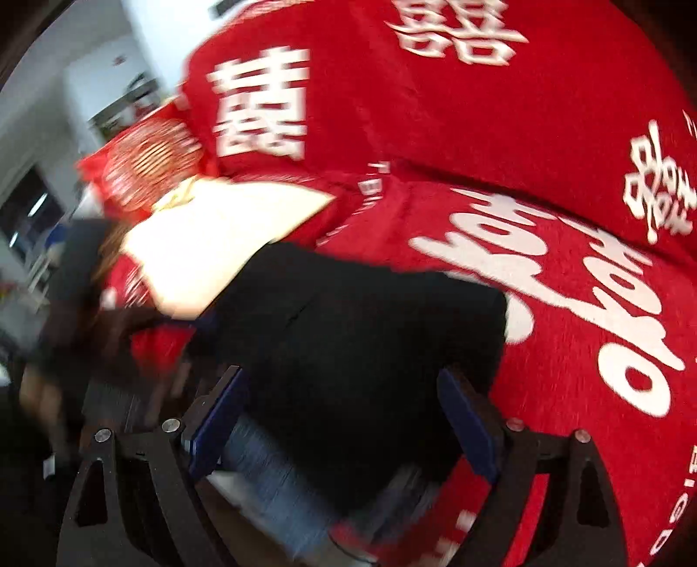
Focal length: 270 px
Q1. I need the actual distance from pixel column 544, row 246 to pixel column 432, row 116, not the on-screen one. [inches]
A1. 11 in.

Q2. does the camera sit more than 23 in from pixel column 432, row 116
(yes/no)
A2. No.

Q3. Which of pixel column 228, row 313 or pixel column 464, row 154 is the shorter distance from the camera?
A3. Pixel column 228, row 313.

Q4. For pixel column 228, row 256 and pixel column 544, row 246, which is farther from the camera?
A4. Pixel column 228, row 256.

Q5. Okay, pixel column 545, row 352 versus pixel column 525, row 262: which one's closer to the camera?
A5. Pixel column 545, row 352.

